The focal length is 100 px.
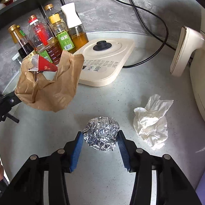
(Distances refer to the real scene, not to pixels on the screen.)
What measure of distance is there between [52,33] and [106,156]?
0.399m

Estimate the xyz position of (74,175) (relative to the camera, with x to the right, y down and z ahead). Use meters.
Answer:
(-0.042, 0.112, 0.113)

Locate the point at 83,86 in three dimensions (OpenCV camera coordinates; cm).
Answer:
(-4.3, -3.7, 21.4)

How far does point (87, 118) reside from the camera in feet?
0.546

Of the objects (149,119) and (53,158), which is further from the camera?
(149,119)

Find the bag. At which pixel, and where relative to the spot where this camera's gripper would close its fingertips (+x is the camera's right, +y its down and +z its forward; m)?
(49, 88), offset (-0.050, -0.059, -0.042)

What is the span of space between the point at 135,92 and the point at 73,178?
184 mm

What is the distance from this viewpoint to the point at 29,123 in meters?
0.190

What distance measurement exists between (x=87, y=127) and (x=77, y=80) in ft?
0.193

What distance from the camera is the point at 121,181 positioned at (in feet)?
0.324

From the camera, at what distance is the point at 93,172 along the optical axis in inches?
4.46

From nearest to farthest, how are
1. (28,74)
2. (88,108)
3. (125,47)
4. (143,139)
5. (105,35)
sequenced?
1. (28,74)
2. (143,139)
3. (88,108)
4. (125,47)
5. (105,35)

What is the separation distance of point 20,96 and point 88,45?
0.281 m

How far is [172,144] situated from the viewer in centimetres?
11.0

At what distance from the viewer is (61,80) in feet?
0.292

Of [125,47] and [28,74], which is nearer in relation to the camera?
[28,74]

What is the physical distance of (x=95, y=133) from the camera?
0.112 m

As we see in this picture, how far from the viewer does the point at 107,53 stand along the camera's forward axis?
22.8cm
